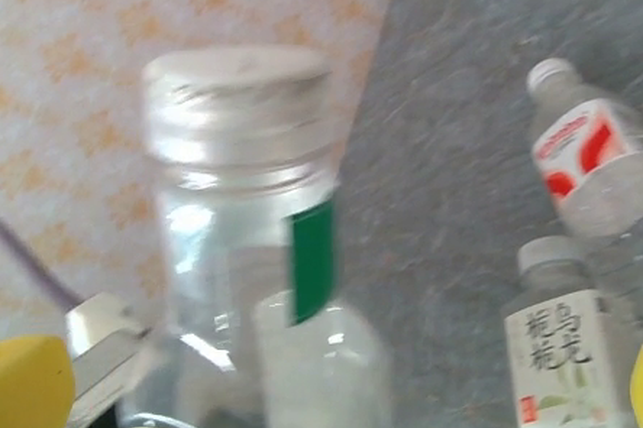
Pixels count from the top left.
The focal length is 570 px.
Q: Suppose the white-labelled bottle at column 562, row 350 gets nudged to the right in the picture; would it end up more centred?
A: no
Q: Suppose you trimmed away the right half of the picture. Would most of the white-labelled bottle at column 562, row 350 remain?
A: no
